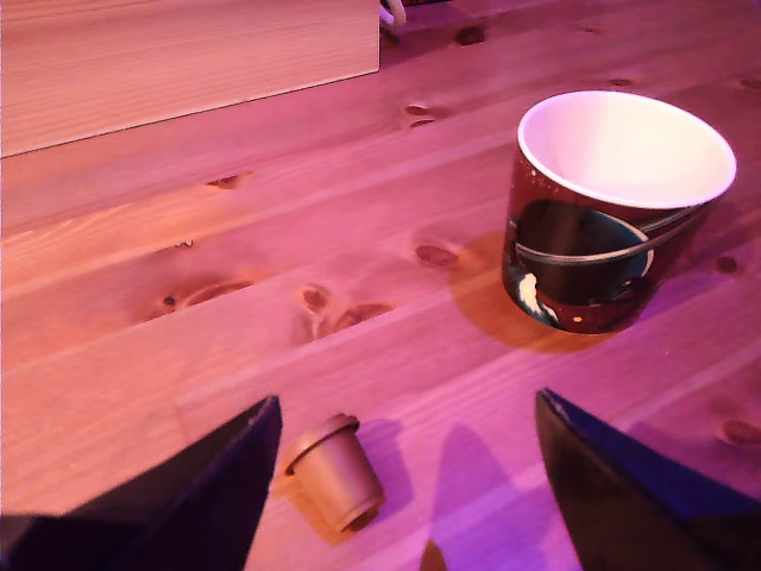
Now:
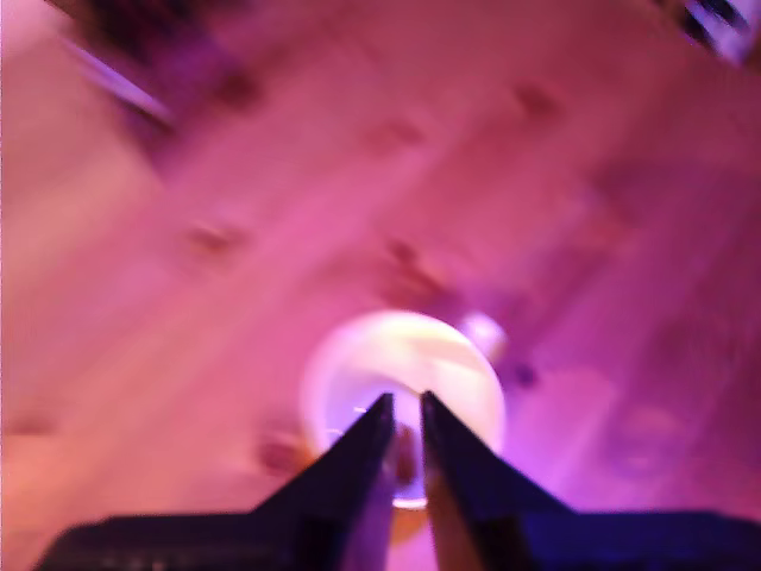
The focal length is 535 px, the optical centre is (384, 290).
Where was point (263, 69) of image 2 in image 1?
[492, 23]
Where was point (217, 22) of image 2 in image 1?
out of view
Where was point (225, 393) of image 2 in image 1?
[402, 205]
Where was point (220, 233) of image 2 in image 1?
[427, 107]
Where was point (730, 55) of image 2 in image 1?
out of view
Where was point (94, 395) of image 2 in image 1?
[287, 180]
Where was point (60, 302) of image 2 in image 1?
[279, 120]
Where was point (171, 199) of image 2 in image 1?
[391, 80]
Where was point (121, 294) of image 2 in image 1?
[331, 126]
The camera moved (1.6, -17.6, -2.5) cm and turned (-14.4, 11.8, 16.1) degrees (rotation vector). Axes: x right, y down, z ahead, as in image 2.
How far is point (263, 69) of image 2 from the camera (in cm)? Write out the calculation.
Same point in image 1: (492, 23)
Lens distortion: small
Corrected for the turn = (492, 23) rotated by (14.4, -11.8, -16.1) degrees = (278, -178)
Shift in y = -178 - 69 = -247 px
Pixels from centre = -178 - 290 = -468 px
Depth = (focal length * move down - pixels from centre * move ahead) / shift = (535 * (-17.6) - (-468) * (-2.5)) / (-247) = (-9416 - 1170) / (-247) = -10586 / (-247) = 42.9 cm
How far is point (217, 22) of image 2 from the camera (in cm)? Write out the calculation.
Same point in image 1: out of view, so can't triangulate
Estimated depth ~ 45.4 cm
